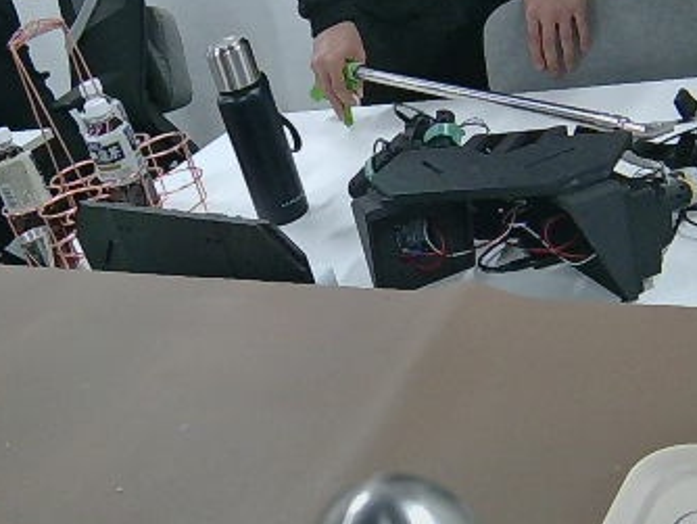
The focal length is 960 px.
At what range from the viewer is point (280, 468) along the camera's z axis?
0.64 m

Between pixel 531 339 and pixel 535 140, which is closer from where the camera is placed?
pixel 531 339

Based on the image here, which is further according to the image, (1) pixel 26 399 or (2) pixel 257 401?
(1) pixel 26 399

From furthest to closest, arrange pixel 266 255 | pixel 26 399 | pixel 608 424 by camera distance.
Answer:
pixel 266 255 → pixel 26 399 → pixel 608 424

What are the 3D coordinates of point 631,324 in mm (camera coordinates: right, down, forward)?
(195, 44, 674)

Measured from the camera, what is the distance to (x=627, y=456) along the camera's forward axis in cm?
56.0

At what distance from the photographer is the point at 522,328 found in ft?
2.32

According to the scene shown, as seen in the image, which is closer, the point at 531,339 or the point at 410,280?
the point at 531,339

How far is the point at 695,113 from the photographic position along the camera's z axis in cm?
105.1

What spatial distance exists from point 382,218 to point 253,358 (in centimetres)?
26.3

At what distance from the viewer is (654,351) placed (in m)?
0.64

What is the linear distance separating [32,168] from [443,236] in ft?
2.09

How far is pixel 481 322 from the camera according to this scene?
2.401 ft

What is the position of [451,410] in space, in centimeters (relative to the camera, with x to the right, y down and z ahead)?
(6.9, 9.9, 64.5)

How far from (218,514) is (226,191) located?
0.89 meters

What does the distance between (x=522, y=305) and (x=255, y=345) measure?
0.726ft

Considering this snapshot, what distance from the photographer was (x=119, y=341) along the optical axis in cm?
88.0

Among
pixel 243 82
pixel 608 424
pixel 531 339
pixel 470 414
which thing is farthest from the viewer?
pixel 243 82

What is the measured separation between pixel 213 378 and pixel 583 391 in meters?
0.30

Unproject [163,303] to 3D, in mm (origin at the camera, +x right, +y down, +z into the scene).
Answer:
(-178, 40, 925)

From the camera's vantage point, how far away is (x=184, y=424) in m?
0.72

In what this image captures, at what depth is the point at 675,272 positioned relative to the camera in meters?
0.93

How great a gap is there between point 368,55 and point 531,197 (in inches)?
32.39
